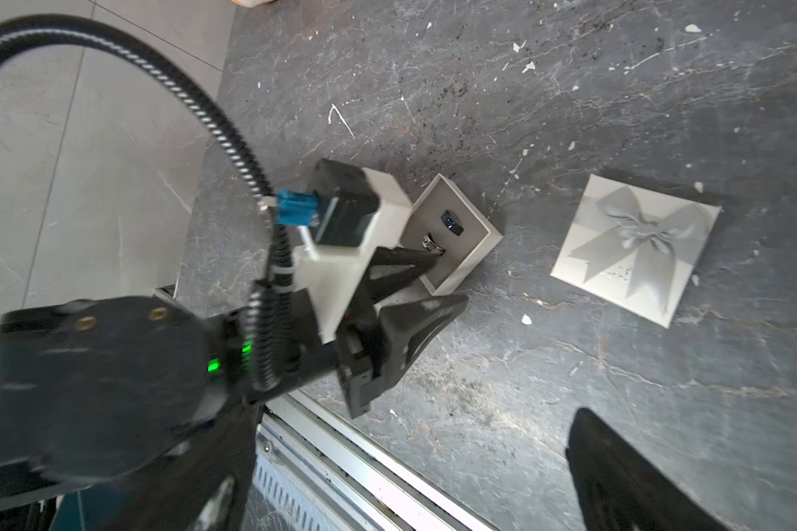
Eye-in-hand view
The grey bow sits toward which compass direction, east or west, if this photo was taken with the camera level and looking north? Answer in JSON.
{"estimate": "east"}
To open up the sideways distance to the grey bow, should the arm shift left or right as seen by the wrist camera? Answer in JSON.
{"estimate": "left"}
